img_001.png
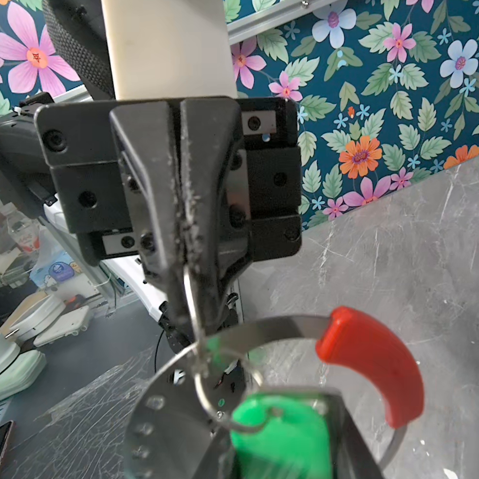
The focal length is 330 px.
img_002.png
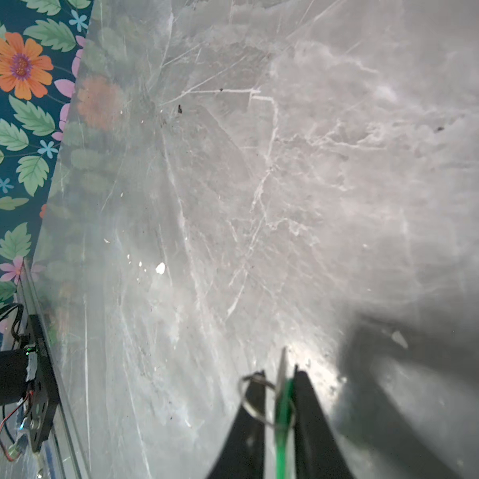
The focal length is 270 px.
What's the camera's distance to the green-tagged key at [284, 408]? around 0.085 m
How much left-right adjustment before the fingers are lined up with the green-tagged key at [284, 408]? right 0.003 m
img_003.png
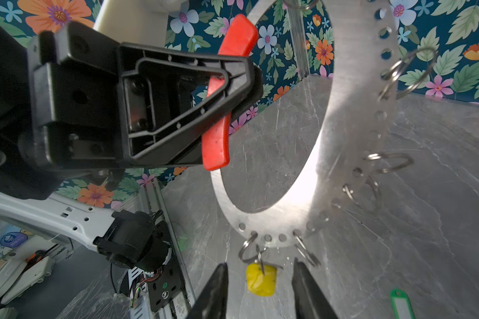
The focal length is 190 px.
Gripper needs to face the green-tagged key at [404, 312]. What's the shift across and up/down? right 0.198 m, down 0.200 m
